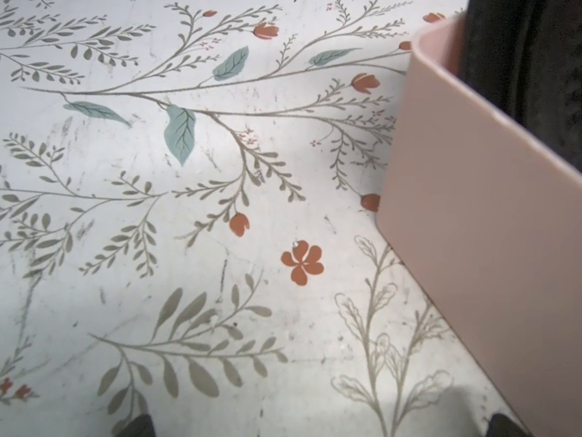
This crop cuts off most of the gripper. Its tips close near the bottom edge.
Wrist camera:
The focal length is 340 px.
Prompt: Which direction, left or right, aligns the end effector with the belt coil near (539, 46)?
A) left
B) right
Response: B

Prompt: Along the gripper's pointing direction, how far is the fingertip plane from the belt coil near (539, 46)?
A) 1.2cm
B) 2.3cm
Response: B

